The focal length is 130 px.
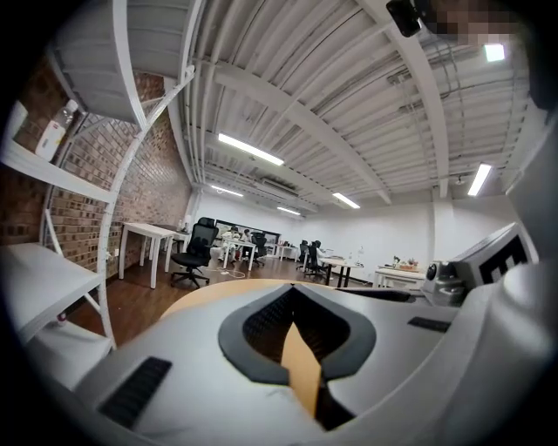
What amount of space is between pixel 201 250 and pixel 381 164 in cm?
376.2

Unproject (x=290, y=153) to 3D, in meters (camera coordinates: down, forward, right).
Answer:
(-1.414, 2.592, 0.111)

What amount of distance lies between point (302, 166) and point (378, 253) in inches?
126.50

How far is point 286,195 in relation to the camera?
411.9 cm

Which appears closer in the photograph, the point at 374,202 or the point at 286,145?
the point at 286,145

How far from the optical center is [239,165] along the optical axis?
333.2 centimetres

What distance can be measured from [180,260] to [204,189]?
325.0 centimetres

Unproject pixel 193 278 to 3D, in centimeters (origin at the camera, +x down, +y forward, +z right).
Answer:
(86.2, 162.1, -137.2)

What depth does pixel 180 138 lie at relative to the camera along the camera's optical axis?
177.9cm

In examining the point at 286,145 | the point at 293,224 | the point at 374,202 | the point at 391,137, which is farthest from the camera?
the point at 293,224

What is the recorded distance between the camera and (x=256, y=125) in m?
1.953

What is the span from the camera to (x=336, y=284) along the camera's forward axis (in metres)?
2.989

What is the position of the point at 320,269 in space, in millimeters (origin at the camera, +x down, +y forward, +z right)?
(1328, 3354, 941)

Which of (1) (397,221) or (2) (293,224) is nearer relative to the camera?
(1) (397,221)

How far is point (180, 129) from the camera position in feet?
5.292

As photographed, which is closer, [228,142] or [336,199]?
[228,142]

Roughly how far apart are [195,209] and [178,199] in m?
1.017

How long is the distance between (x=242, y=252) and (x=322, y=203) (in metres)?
3.405

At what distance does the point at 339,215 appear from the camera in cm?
453.1

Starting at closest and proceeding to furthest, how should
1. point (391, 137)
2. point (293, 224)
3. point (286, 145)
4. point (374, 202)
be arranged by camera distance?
point (391, 137) → point (286, 145) → point (374, 202) → point (293, 224)

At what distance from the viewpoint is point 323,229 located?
4904 millimetres

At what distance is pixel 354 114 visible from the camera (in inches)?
55.56

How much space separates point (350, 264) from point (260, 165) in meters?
2.753
